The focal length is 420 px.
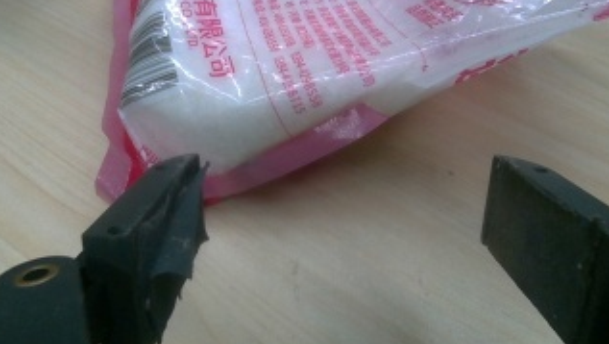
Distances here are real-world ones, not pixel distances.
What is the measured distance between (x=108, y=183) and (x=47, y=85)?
6.5 centimetres

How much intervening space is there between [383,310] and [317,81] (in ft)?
0.237

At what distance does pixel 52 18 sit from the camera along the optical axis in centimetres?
20.4

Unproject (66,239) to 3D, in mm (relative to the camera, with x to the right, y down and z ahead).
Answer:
(-81, 23, 143)

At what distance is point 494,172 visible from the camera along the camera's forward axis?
0.302ft

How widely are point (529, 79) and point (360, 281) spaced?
0.400 feet

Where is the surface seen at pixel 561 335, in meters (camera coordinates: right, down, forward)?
(0.045, 0.028, 0.074)

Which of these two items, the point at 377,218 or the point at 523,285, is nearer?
the point at 523,285

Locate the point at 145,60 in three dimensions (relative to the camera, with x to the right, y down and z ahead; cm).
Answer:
(-5.0, -3.5, 12.9)

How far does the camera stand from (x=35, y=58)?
0.189m

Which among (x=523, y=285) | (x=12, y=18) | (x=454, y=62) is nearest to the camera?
(x=523, y=285)

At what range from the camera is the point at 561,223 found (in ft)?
0.237

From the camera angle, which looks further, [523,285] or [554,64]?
[554,64]

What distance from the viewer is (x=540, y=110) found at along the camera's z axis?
0.175 m

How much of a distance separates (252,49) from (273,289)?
2.95 inches

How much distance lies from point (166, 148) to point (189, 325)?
0.054 meters

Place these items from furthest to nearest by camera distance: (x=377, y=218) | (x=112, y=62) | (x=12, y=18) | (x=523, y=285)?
1. (x=12, y=18)
2. (x=112, y=62)
3. (x=377, y=218)
4. (x=523, y=285)

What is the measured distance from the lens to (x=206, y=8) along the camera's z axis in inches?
5.21

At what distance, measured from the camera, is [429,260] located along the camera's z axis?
0.456 ft

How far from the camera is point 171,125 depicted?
0.408 feet

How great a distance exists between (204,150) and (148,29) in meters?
0.045

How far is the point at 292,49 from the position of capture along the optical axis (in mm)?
123

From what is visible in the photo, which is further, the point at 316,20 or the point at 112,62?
the point at 112,62
